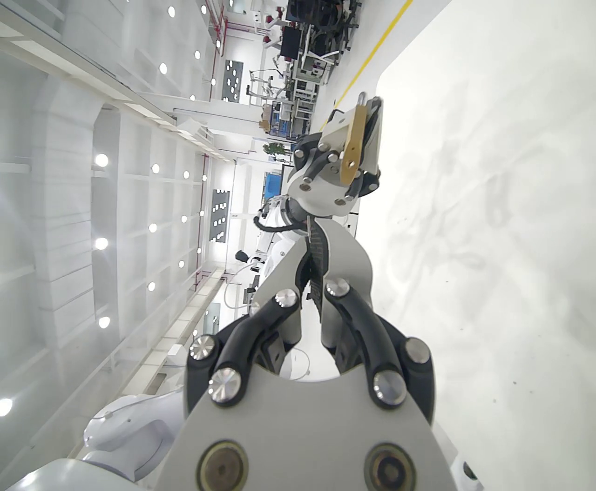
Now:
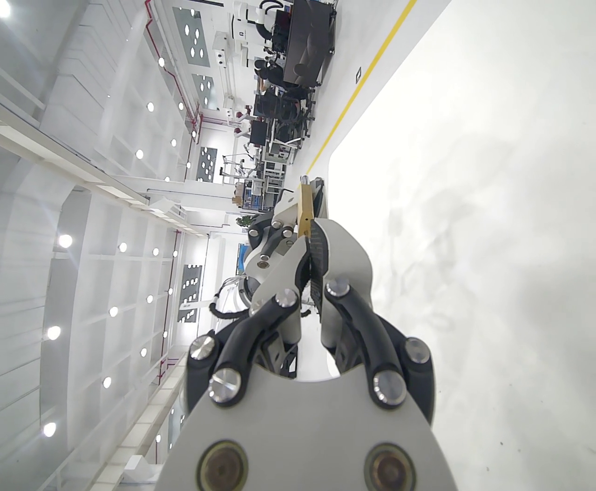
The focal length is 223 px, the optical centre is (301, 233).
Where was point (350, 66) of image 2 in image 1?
out of view
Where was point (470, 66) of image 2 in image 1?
out of view
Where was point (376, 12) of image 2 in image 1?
out of view
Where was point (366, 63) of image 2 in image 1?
out of view
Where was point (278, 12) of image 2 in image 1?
out of view
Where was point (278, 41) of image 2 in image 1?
out of view
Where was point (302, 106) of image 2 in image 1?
[345, 9]
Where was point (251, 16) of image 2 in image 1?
out of view
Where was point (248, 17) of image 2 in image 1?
out of view
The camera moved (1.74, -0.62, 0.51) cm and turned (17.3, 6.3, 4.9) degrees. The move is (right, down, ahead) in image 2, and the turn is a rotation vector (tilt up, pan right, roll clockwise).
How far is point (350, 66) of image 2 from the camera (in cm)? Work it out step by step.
Match in image 1: out of view, so can't triangulate
Depth: about 245.0 cm
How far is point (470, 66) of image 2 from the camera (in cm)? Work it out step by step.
Match in image 1: out of view, so can't triangulate
Depth: about 22.5 cm
